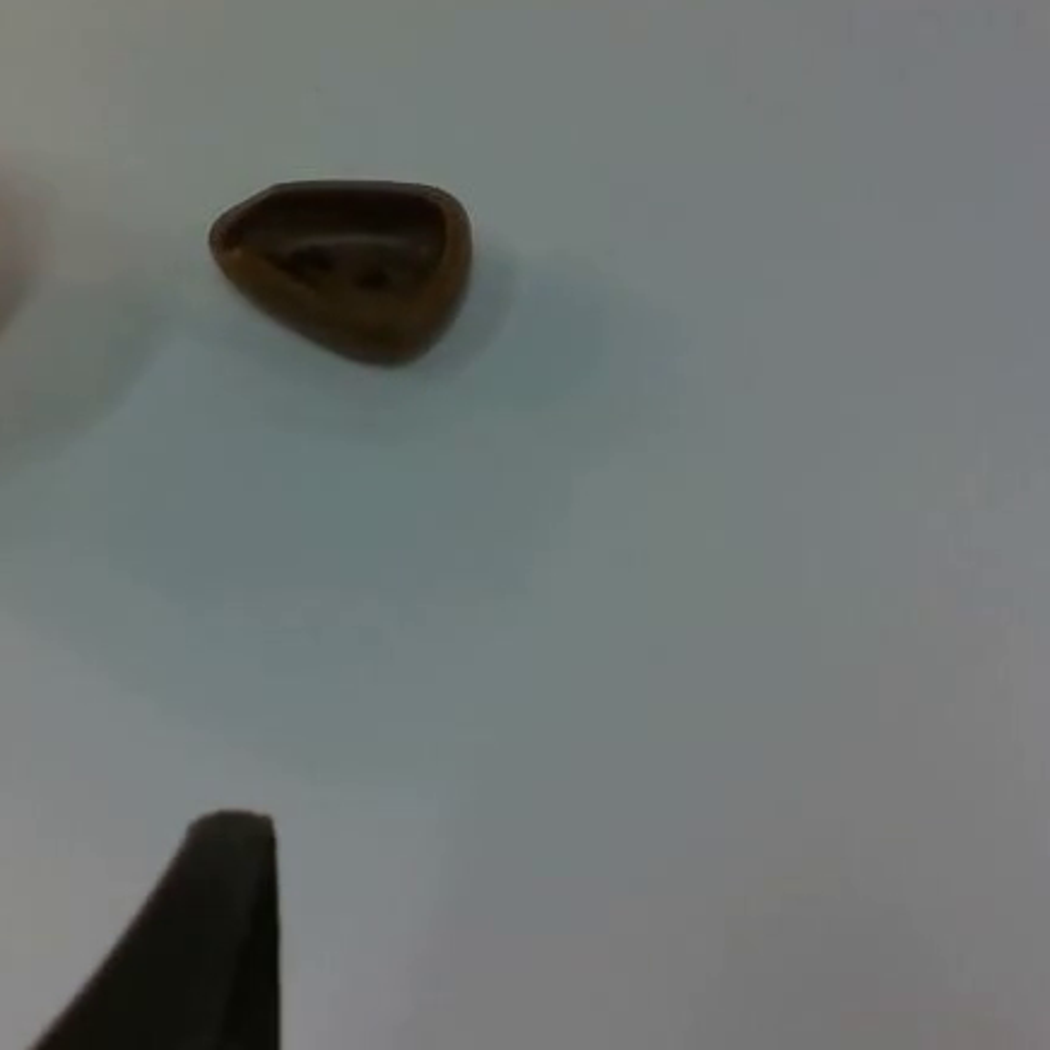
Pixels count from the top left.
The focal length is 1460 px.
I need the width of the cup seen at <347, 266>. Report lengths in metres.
Probably around 0.086 metres.
